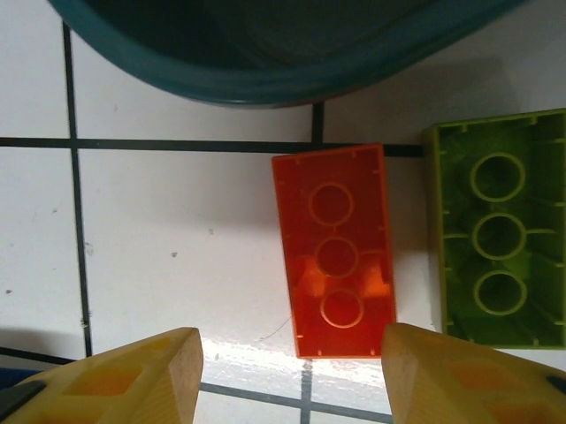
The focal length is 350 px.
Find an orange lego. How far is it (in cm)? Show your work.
Location: (331, 192)
Opposite edges: (327, 151), (349, 357)
Size in the image = √((349 - 327)² + (357 - 151)²) = 207 px
Real size ≈ 6.2 cm
Distance from the camera = focal length · real size / size in the image = 350 · 6.2 / 207 = 10.5 cm
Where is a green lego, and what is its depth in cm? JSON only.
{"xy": [496, 170], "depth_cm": 9.8}
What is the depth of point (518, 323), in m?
0.10
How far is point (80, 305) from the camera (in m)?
0.15
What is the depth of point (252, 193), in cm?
12.8
